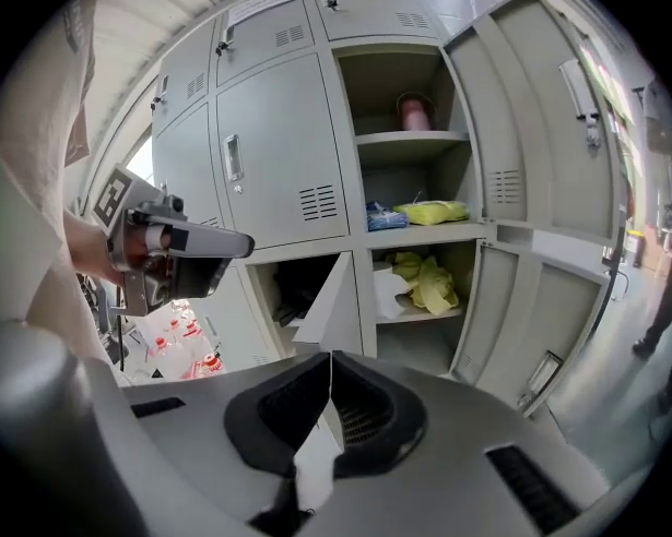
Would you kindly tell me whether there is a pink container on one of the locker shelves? Yes, there is a pink container on a shelf.
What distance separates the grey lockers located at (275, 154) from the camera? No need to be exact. 11 inches.
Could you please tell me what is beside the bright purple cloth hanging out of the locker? The cloth is yellow, not purple.
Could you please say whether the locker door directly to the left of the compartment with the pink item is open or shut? That locker door is shut.
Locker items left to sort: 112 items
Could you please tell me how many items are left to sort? 112 items
